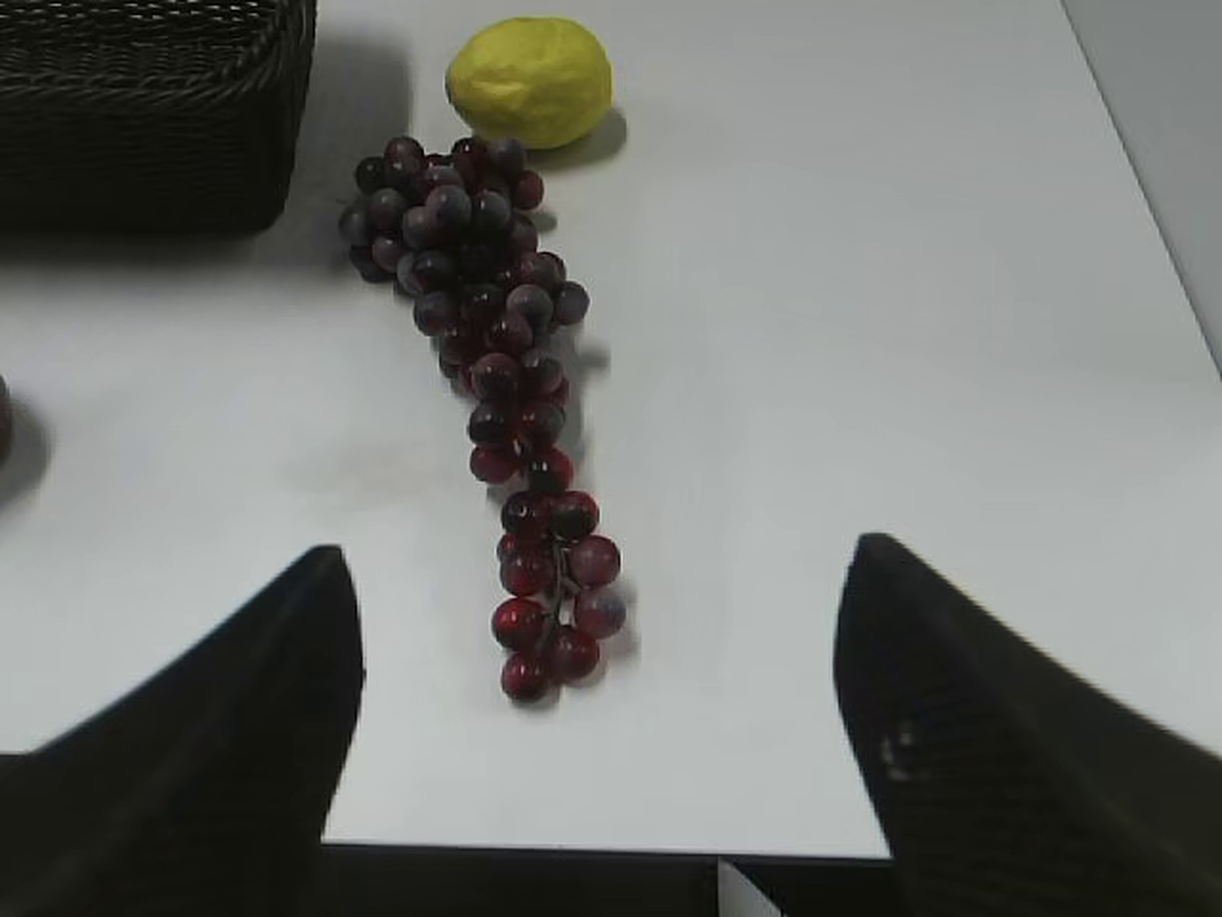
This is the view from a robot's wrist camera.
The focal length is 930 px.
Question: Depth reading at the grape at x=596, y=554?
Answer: Around 361 millimeters.

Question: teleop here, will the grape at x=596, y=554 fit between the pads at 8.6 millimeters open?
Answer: no

